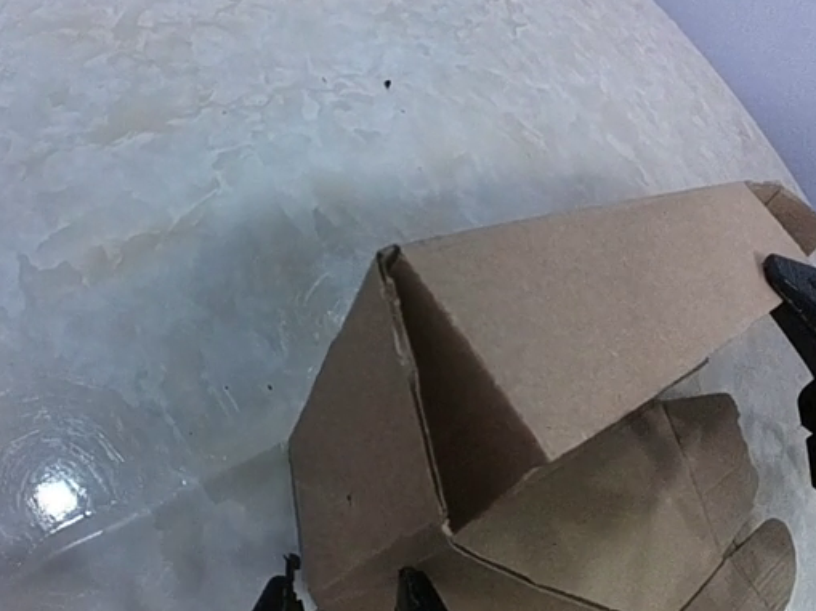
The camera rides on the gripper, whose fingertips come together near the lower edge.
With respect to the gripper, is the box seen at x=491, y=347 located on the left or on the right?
The answer is right.
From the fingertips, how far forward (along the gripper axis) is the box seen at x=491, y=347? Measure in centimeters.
1.7 centimetres in the pointing direction.
